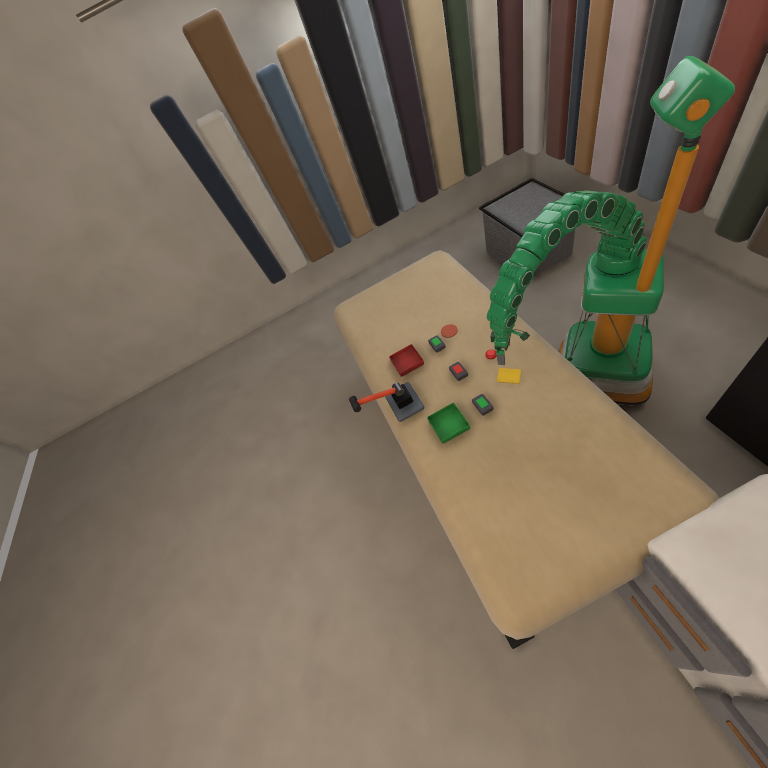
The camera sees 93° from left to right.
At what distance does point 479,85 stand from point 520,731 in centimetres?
363.8

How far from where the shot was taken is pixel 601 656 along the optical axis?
155.8cm

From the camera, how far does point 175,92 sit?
7.580 ft

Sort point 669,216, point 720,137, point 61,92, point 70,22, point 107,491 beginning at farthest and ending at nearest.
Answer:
point 107,491 → point 61,92 → point 70,22 → point 720,137 → point 669,216

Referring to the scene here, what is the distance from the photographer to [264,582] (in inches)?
86.00

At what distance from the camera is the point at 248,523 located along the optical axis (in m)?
2.446

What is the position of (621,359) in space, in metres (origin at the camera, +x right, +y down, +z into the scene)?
(1.292, -0.133, 1.977)

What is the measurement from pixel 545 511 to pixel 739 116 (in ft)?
6.484

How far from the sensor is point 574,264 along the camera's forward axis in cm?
287.3

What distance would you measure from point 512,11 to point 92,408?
4.687 m

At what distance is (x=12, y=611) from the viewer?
8.611 ft

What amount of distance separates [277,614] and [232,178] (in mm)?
2650

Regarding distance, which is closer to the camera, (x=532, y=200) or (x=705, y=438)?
(x=705, y=438)

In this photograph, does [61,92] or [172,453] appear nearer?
[61,92]

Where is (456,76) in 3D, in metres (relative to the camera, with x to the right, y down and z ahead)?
(0.482, -2.045, 2.415)

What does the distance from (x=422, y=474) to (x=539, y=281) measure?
6.849 ft

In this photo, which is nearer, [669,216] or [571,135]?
[669,216]

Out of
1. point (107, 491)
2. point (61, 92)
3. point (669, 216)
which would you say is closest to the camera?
point (669, 216)

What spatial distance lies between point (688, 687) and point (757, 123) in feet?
7.727

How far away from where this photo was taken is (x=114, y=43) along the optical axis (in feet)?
6.824

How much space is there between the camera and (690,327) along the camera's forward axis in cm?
228.0

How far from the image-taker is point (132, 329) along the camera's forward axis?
3216 millimetres

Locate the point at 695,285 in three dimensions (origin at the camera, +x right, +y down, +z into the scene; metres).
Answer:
(2.091, -0.661, 2.438)
